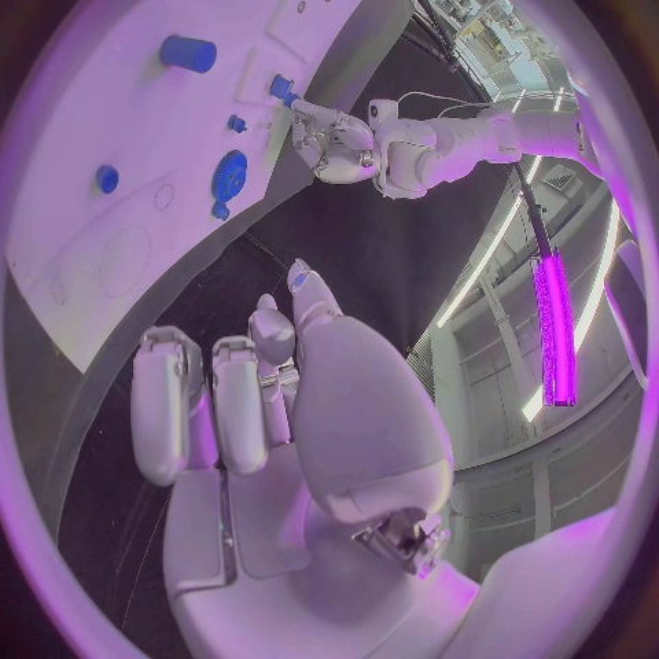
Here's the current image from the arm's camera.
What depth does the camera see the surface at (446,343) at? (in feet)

7.2 ft

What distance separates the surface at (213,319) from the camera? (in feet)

2.3 ft

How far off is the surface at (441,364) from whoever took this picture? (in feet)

6.1 ft

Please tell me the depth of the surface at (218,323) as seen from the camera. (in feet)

2.3 ft

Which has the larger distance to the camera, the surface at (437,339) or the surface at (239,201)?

the surface at (437,339)

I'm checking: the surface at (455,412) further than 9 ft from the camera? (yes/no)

no

